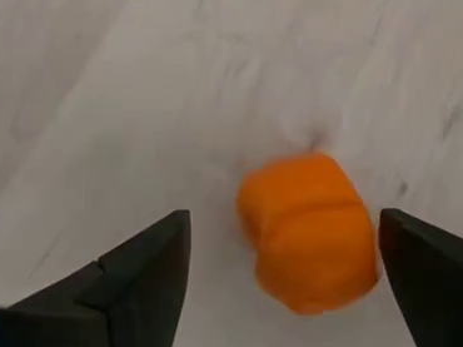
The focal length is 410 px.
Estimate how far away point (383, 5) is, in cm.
13.3
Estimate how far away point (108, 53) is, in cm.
12.8
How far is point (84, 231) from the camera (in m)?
0.124
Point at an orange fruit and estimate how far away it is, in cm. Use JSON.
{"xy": [308, 224], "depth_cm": 9.2}
